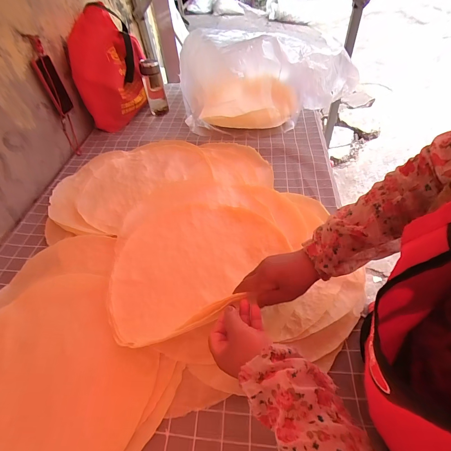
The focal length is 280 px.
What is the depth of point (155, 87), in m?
0.99
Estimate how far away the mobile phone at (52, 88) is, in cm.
86.1
